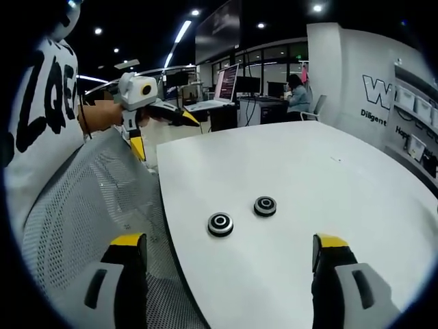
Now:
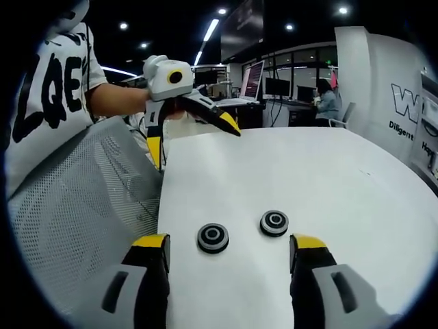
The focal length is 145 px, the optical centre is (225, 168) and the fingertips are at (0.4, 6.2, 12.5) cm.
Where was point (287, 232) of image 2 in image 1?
[277, 213]
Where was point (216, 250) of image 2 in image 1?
[225, 233]
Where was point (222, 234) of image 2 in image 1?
[228, 220]
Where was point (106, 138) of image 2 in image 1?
[104, 149]
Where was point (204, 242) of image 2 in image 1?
[214, 228]
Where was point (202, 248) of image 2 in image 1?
[212, 233]
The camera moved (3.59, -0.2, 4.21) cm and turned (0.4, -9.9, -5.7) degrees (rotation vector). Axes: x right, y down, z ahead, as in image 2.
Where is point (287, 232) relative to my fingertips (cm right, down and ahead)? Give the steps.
Same point in image 1: (277, 213)
Lens distortion: too large to triangulate
Estimated depth ~ 19.2 cm
Right of the camera ~ 9.5 cm
Down from the camera ~ 9.8 cm
Offset = (right, down, depth) - fingertips = (9.5, 9.8, 19.2) - (0.4, 6.2, 12.5) = (9.1, 3.6, 6.7) cm
Between the fingers? no
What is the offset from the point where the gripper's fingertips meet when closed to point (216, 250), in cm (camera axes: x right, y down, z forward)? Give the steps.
Same point in image 1: (225, 233)
Lens distortion: large, but it mostly cancels out here
Corrected for the turn = (225, 233) rotated by (-0.4, 9.9, 5.7) degrees = (244, 236)
Parallax in x = 244 - 216 = 28 px
Pixels from centre = 244 - 225 = 19 px
Depth = (focal length * move right - pixels from centre * move ahead) / parallax = (145 * 3.59 - 19 * 4.21) / 28 = (520.55 - 79.99) / 28 = 440.56 / 28 = 15.7 cm
Right of the camera ~ -1.1 cm
Down from the camera ~ 9.9 cm
Offset = (right, down, depth) - fingertips = (-1.1, 9.9, 15.7) - (0.4, 6.2, 12.5) = (-1.5, 3.7, 3.2) cm
Between the fingers? no
